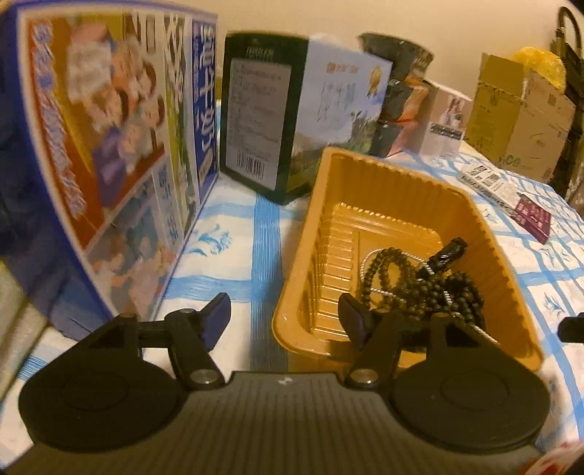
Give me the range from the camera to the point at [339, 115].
roughly 32.6 cm
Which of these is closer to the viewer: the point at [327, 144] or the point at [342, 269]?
the point at [342, 269]
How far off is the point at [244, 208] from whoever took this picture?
roughly 31.3 cm
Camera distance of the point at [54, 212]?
roughly 8.2 cm
